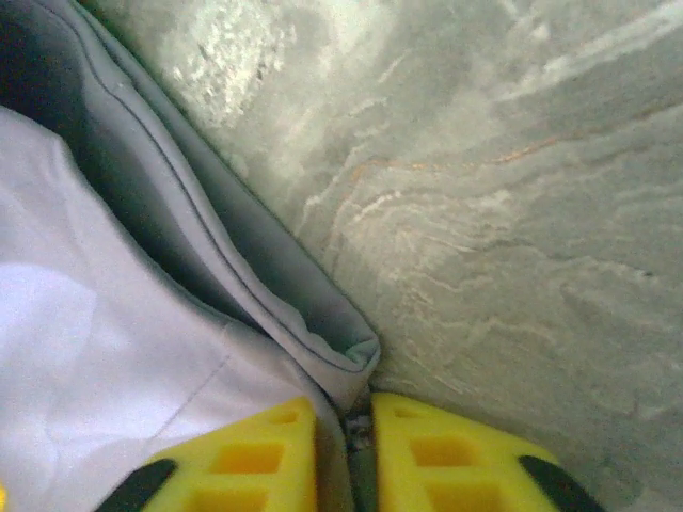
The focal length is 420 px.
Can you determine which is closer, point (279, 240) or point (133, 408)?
point (279, 240)

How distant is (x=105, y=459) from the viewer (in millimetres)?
171

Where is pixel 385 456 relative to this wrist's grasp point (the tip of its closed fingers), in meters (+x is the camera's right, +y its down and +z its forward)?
(0.006, -0.003, -0.026)

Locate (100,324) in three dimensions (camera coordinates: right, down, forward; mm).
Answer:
(-83, 23, 142)

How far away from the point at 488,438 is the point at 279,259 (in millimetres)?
55

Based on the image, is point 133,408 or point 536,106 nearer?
point 536,106

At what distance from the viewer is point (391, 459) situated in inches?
2.58

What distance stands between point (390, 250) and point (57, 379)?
16.6cm

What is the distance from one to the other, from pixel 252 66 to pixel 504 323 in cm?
7.2

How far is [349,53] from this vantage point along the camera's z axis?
0.076 m

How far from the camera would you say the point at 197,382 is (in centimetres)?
11.7

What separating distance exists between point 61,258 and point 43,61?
0.208ft

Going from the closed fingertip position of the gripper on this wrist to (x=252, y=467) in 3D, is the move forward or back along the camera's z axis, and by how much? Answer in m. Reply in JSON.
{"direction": "back", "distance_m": 0.020}

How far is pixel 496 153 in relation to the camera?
67 millimetres

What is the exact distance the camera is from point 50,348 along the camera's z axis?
0.555 ft

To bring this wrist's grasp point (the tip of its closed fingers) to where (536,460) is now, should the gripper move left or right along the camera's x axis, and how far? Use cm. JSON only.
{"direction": "right", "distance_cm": 2.8}

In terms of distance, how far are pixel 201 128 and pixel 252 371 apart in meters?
0.060

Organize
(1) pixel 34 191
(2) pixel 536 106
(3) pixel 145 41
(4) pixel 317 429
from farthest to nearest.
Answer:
(1) pixel 34 191, (3) pixel 145 41, (4) pixel 317 429, (2) pixel 536 106

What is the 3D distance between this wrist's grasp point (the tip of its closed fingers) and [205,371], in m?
0.044

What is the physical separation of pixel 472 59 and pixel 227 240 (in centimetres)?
6.1

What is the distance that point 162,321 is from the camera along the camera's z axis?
11.6 centimetres

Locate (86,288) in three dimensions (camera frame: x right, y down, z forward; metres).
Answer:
(-0.087, 0.011, 0.140)

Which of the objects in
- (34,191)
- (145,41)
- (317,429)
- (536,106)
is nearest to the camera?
(536,106)

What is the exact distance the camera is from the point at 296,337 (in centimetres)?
8.8

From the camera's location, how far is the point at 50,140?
0.360 feet

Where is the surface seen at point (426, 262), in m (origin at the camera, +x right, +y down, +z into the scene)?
(0.016, 0.001, 0.078)
